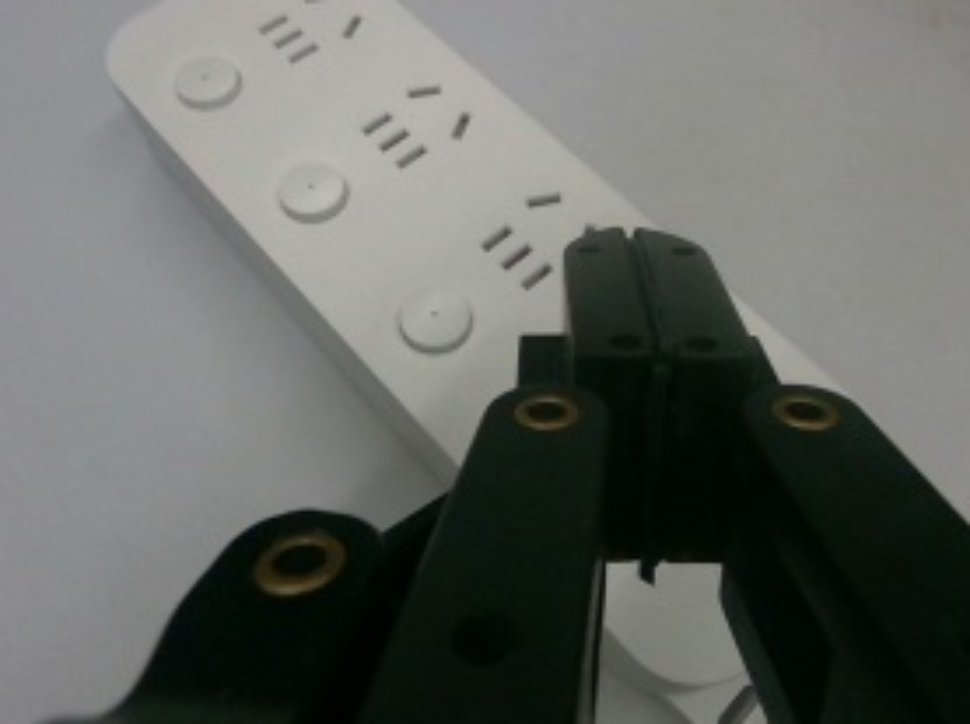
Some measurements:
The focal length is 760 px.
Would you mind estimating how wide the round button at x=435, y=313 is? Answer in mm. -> It measures about 14 millimetres.
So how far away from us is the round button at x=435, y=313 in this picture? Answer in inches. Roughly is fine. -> Maybe 6 inches.
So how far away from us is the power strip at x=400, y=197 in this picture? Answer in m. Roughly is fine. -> It's about 0.17 metres away.
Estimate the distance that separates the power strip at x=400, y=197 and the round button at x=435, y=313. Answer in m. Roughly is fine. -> roughly 0.03 metres
